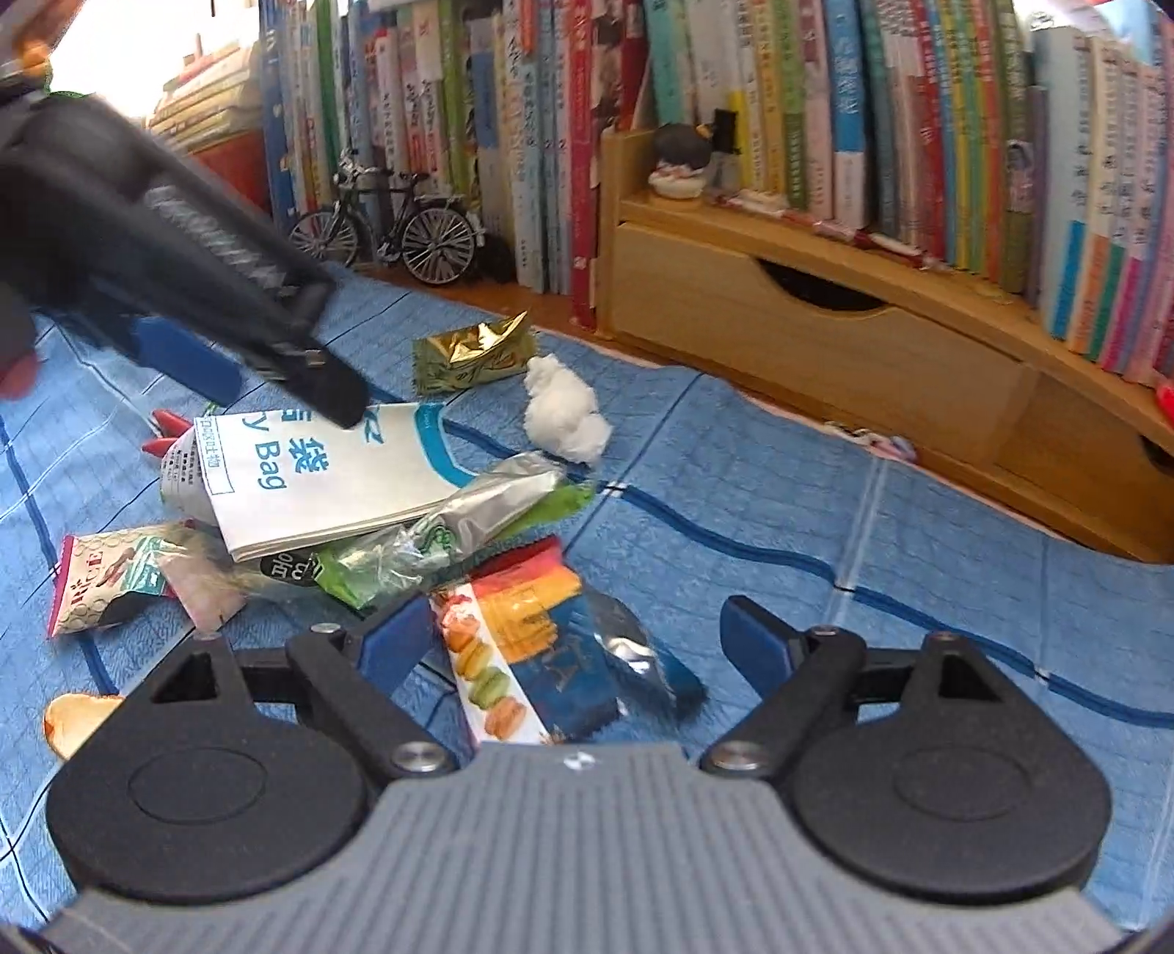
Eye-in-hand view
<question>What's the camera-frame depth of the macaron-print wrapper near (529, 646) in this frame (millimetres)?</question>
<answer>Estimated at 154 mm.</answer>
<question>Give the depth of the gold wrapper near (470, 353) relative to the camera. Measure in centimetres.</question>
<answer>Maybe 27.6 cm.</answer>
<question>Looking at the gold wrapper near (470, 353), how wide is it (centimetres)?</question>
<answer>The gold wrapper near (470, 353): about 3.3 cm.</answer>
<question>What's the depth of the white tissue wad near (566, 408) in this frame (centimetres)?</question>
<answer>It's about 24.5 cm away.</answer>
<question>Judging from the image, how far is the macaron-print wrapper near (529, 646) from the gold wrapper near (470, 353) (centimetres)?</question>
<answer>About 17.1 cm apart.</answer>
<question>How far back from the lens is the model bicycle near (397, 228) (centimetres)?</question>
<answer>39.4 cm or so.</answer>
